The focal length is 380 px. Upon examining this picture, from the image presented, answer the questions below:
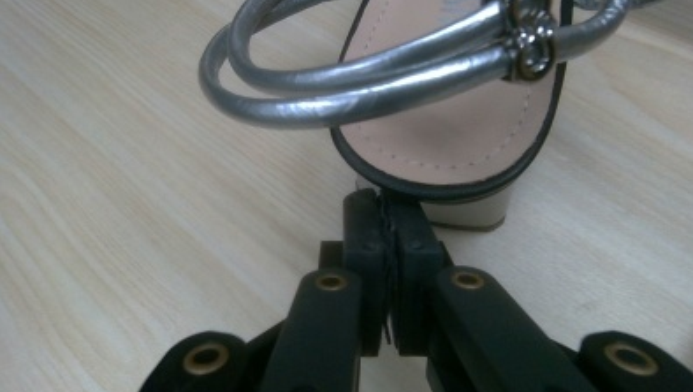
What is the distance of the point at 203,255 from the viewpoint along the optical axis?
14.2cm

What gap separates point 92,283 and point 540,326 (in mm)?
161

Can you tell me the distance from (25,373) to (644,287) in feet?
0.704

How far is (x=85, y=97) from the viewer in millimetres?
173

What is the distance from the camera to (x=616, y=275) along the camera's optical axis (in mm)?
116

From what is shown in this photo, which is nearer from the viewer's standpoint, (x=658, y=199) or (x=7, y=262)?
(x=658, y=199)

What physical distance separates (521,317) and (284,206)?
0.096m

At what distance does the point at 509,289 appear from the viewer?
12.0cm

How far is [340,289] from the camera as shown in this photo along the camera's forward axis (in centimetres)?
6.9

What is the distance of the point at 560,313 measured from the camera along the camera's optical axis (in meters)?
0.116

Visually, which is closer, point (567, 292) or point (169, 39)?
point (567, 292)

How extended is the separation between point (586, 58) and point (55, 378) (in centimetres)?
22.5

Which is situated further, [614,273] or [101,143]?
[101,143]

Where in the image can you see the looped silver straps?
(366, 79)

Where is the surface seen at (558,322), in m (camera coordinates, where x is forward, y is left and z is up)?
(0.115, -0.064, -0.038)

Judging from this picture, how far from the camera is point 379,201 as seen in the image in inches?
3.83

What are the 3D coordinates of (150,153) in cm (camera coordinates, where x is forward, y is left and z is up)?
(15.8, 8.2, 1.8)

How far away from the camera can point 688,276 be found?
112 millimetres
